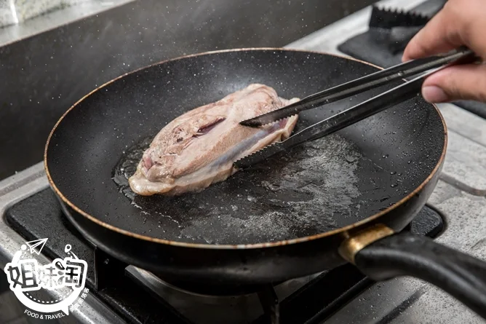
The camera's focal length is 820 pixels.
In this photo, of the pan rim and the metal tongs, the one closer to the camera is the pan rim.
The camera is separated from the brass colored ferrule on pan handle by 545 mm.
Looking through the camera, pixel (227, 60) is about 813 mm away.
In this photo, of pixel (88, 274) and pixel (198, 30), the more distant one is pixel (198, 30).
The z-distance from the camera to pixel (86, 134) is 726 mm.
